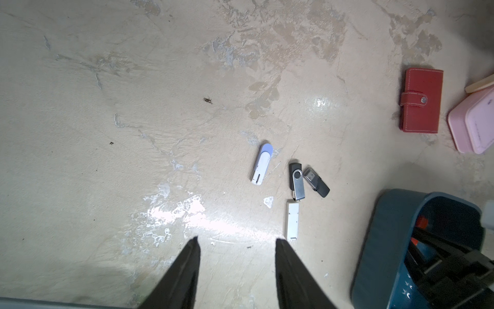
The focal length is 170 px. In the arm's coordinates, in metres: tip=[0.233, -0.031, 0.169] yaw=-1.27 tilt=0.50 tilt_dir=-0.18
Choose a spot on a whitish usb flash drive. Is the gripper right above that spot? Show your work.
Whitish usb flash drive: pixel (265, 155)
Going straight down, the gripper lands at: (215, 185)
Offset right in the image: about 0.072 m
Offset up in the image: about 0.040 m
Image right, in the arm's axes = (cos(yaw), sin(yaw)) = (cos(-1.27), sin(-1.27)) = (0.296, -0.955)
Image up, in the arm's axes = (-sin(yaw), cos(yaw)) = (0.955, 0.296)
Move = offset right * image right + offset up * image up = 0.072 * (0.296, -0.955) + 0.040 * (0.955, 0.296) = (0.060, -0.057) m
Goal = tip + move = (0.233, -0.031) + (0.060, -0.057) = (0.293, -0.088) m
Length of the move = sqrt(0.060^2 + (-0.057)^2) = 0.083 m
Lined up (within 0.02 m)? 0.083 >= 0.02, so no
